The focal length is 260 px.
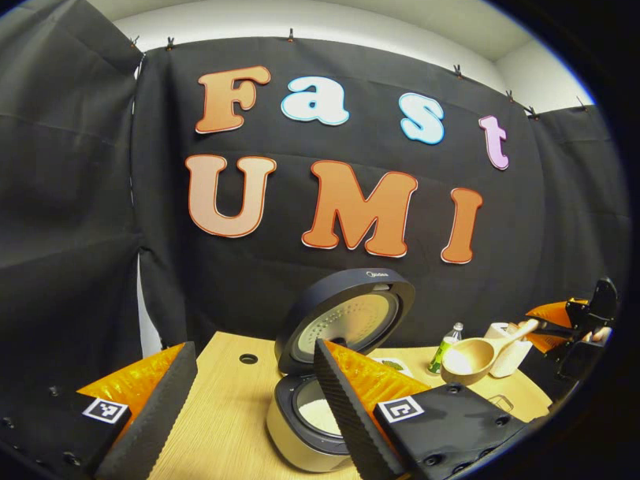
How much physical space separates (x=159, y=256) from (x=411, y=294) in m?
0.92

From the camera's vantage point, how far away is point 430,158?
0.82 metres

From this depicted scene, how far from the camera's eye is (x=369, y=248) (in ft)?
2.76

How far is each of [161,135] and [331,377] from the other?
104.3cm

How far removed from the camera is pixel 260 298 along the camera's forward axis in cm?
88.0

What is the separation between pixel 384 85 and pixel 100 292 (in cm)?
132.6

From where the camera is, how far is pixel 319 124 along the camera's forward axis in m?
0.78

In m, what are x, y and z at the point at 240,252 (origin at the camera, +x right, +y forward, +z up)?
(-0.276, 0.848, -0.051)

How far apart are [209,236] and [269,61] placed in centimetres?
81.7

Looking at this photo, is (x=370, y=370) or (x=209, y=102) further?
(x=209, y=102)

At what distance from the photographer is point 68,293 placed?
42.2 centimetres

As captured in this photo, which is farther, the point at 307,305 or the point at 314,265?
the point at 314,265

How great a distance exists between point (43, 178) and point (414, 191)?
3.713ft

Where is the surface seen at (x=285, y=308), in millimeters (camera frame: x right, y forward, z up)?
(-116, 877, -283)

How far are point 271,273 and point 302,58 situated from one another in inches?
37.09

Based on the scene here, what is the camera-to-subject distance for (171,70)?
2.257ft

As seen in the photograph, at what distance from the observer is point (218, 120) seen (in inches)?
29.65

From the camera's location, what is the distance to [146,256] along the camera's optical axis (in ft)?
2.70

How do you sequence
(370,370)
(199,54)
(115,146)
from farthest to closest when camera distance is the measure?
(199,54) → (115,146) → (370,370)

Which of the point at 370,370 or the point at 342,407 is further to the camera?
the point at 370,370

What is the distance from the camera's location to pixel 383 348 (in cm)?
83.2

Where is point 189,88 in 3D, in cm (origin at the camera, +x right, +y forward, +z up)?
(-45.4, 71.2, 68.1)

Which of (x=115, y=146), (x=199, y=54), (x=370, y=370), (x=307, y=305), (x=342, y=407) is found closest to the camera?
(x=342, y=407)
